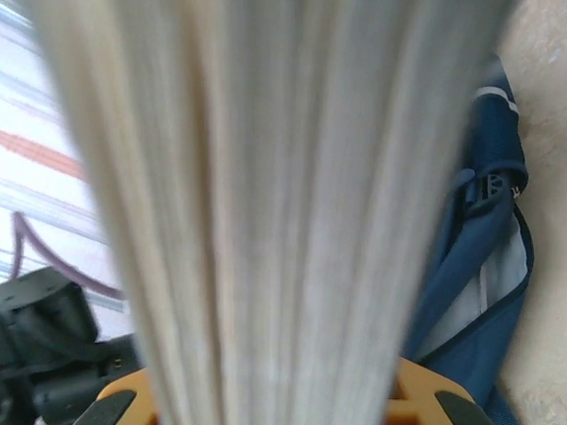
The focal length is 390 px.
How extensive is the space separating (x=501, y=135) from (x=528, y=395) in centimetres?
20.2

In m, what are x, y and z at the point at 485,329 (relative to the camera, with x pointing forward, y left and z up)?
(0.298, -0.154, -0.089)

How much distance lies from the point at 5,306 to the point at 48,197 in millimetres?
542

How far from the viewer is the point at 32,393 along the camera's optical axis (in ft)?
0.998

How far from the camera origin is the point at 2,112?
725 mm

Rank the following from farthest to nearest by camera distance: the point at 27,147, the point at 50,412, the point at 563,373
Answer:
the point at 27,147 → the point at 50,412 → the point at 563,373

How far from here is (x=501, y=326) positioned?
0.963 feet

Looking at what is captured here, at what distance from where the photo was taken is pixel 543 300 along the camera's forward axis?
29.3 cm

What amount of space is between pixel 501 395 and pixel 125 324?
0.682 metres

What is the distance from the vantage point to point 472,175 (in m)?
0.329

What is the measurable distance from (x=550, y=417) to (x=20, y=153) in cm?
86.2

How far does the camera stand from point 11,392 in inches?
11.51

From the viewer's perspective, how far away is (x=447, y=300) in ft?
1.030

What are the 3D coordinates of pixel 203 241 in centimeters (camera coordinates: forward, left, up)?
(5.0, 1.0, -0.4)

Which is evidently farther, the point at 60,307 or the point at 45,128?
the point at 45,128

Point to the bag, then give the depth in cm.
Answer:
(473, 267), 30.8 cm

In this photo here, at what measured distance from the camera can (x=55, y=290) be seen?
11.20 inches

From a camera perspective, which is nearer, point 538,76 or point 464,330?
point 464,330
